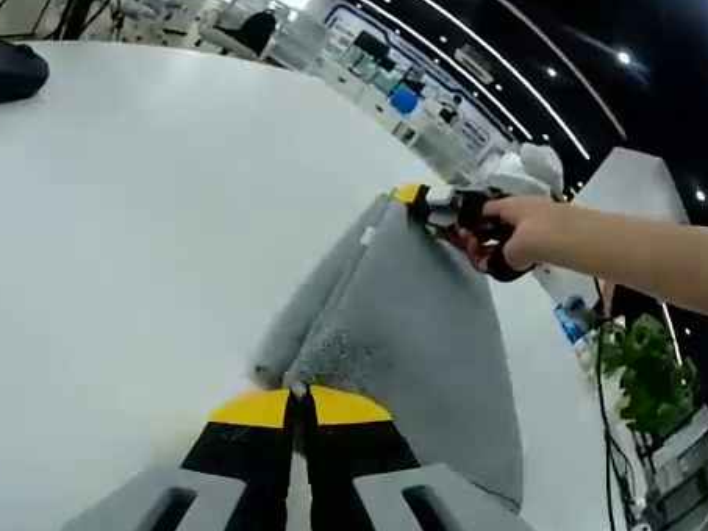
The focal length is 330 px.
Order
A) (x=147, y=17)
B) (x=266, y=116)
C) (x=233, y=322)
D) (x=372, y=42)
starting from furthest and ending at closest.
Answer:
(x=372, y=42), (x=147, y=17), (x=266, y=116), (x=233, y=322)

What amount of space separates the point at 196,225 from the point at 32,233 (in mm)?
88

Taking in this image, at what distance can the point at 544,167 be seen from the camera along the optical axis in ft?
0.926

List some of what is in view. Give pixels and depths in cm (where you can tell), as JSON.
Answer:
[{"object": "grey towel", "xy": [411, 328]}, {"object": "white table", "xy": [75, 235], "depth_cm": 10.1}, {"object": "potted plant", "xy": [646, 367]}]

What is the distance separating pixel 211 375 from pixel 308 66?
288.1 cm

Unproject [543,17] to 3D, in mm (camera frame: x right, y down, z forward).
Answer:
(2214, -2598, 2419)

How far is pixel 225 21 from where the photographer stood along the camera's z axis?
2.050 m

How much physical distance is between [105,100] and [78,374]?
20.1 cm

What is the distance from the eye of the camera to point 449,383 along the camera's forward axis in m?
0.208

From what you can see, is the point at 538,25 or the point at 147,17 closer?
the point at 147,17

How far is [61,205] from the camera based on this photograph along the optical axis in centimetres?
10.2

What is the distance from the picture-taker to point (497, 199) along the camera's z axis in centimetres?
29.8

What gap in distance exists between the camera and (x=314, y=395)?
0.099 m

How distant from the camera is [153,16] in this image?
69.73 inches

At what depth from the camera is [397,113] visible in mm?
2792

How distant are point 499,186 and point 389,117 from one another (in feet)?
8.310

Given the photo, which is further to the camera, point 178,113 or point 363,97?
point 363,97

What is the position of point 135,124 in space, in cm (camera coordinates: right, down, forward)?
(-14.7, -9.5, 17.4)
